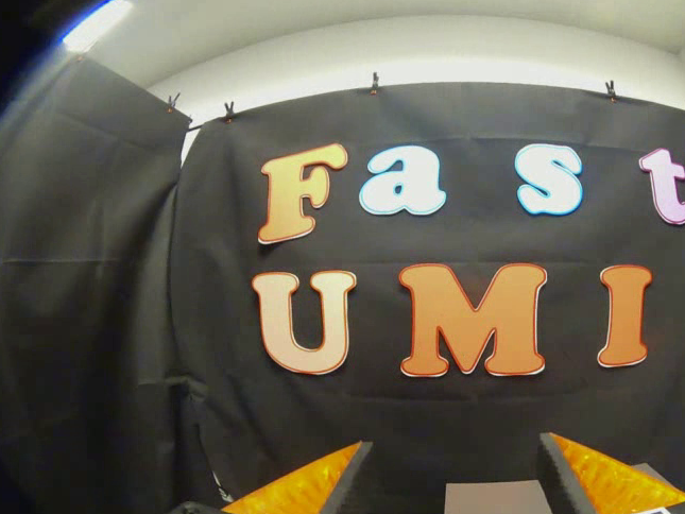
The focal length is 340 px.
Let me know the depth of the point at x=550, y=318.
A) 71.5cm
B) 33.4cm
A) 71.5cm
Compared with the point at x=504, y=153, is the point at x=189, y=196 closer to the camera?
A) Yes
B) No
B) No
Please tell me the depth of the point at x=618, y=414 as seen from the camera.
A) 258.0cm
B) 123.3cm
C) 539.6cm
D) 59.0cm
D) 59.0cm
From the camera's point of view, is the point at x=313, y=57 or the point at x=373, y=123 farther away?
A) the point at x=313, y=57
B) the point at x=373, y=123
A) the point at x=313, y=57
